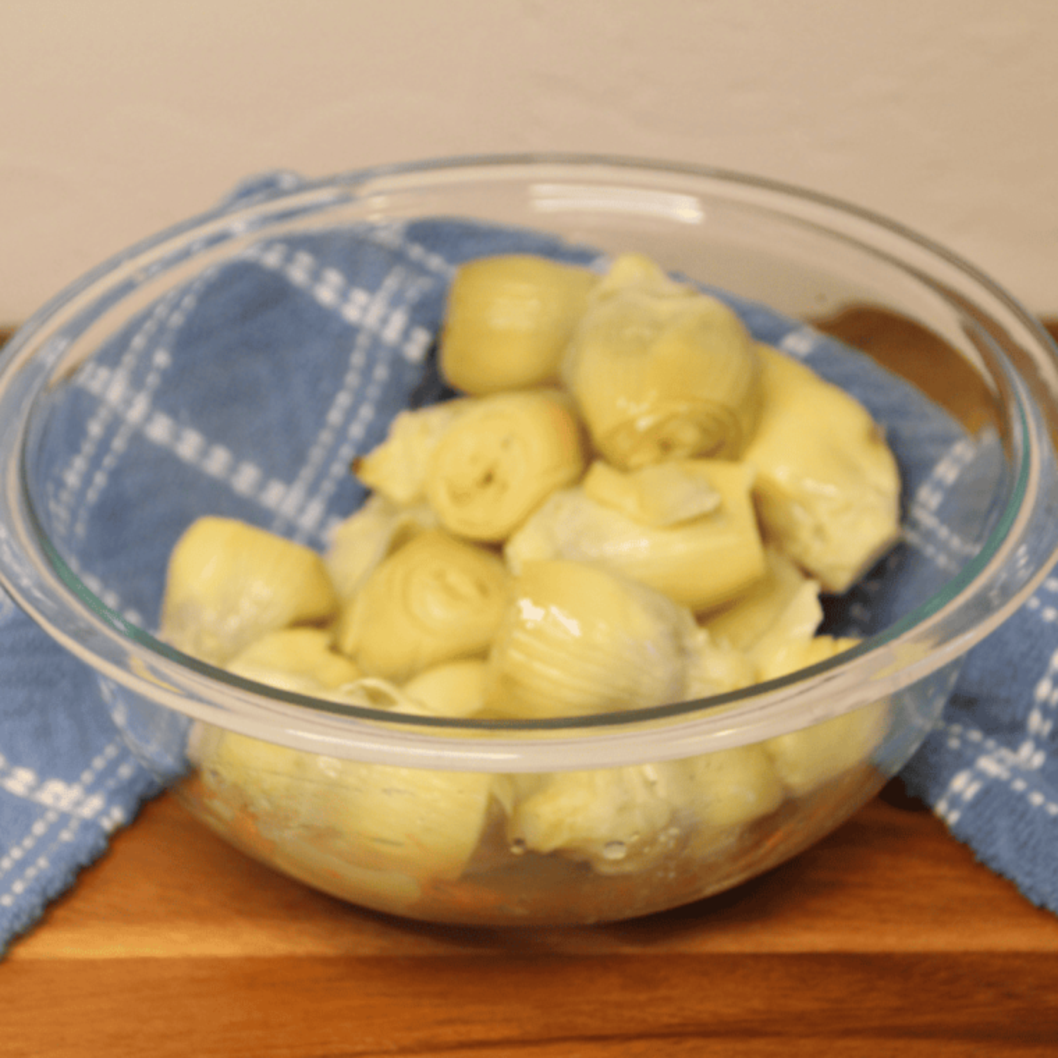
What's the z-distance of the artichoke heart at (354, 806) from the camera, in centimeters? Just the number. 32.0
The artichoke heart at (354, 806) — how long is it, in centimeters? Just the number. 5.2
